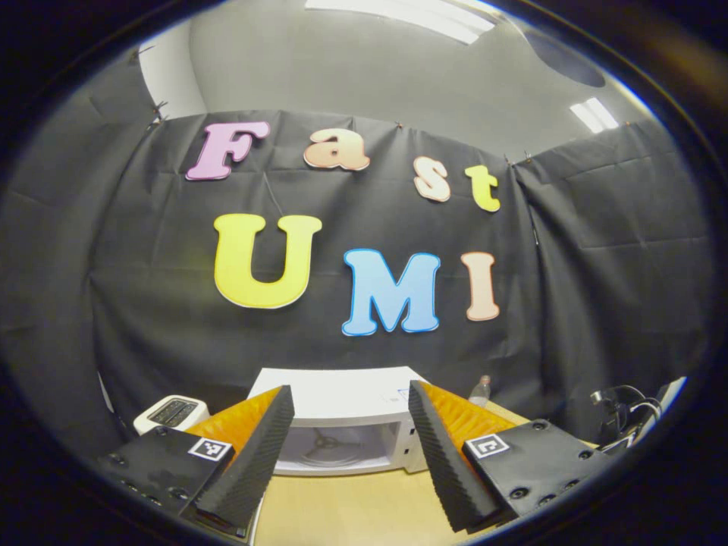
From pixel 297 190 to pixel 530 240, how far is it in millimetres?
1094

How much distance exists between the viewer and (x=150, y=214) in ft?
1.880

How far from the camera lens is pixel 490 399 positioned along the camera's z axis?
2.636 feet

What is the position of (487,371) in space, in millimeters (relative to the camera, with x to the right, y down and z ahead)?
(527, 459, 844)

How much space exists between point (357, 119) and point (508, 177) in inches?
34.14

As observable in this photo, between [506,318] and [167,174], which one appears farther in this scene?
[506,318]

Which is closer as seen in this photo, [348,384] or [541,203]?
[348,384]

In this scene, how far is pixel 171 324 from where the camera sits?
547 mm

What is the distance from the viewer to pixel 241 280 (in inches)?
25.78

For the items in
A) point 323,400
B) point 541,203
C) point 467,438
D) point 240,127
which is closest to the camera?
point 467,438

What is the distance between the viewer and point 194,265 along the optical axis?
61.1cm

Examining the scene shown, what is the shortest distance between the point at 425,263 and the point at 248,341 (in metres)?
0.660

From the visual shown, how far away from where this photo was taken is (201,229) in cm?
64.0

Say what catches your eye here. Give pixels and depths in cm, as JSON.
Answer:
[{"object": "white toaster", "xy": [169, 412], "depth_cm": 32.9}, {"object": "microwave", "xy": [337, 398], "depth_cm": 42.5}]

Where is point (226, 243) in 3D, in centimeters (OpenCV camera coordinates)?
(-42.3, -10.5, 65.9)

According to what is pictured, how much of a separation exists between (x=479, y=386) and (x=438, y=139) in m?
1.175

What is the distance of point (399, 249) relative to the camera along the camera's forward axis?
2.757ft

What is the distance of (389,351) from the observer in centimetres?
77.4
